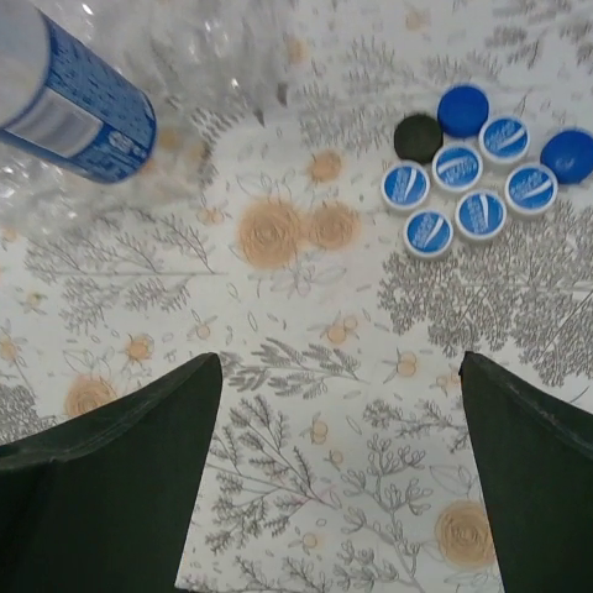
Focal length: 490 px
Which way should the camera pan to push the blue cap at (463, 108) out of the frame as quickly as possible: right or left?
Left
Sliding the camera sideways to get the blue cap at (463, 108) out of the shot quickest, which way should it move, right or left?
Left
Would cropping away the right half of this picture keep the blue-topped bottle cap at (481, 215) in view?
No
Pushing it toward the image centre, which direction does the blue-topped bottle cap at (481, 215) go: right or left?
Left
